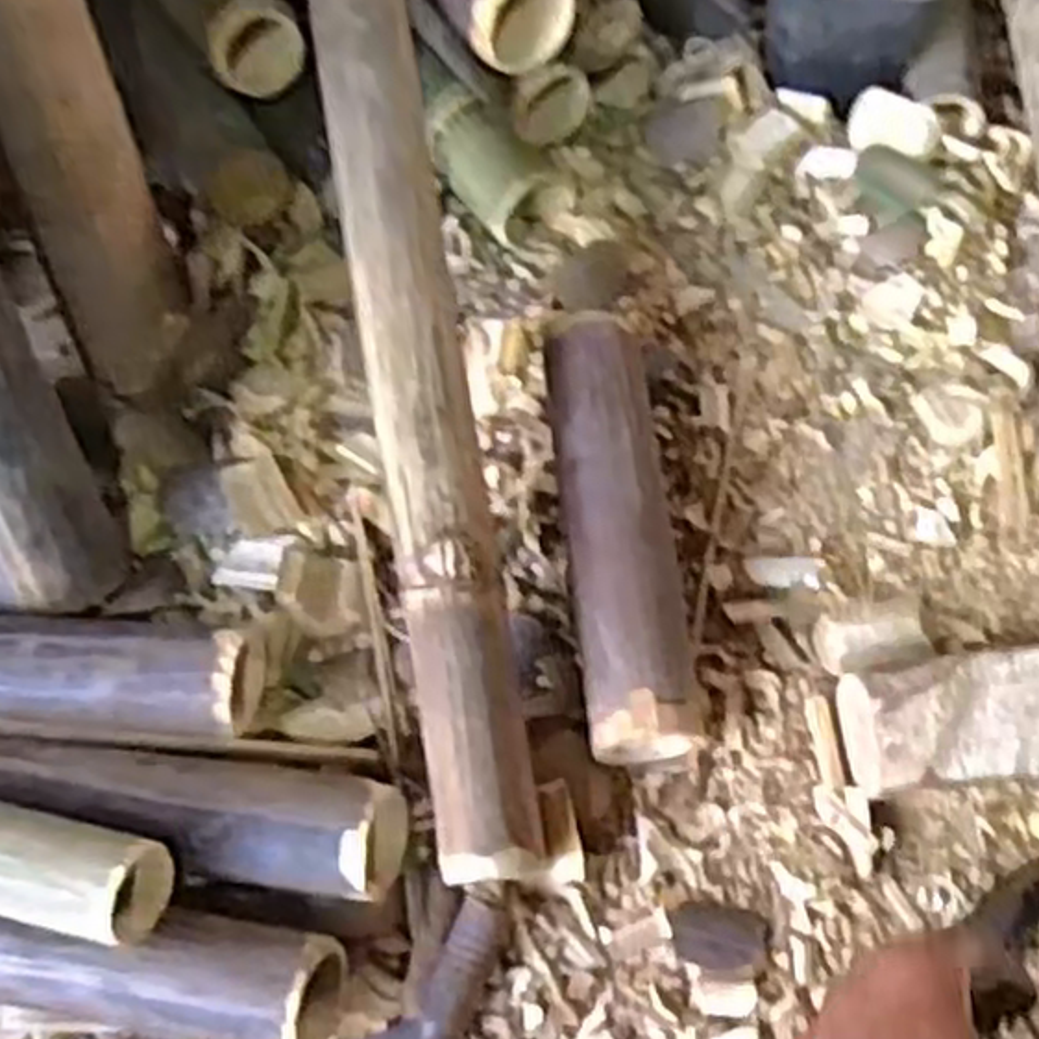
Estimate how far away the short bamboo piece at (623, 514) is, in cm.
74.0
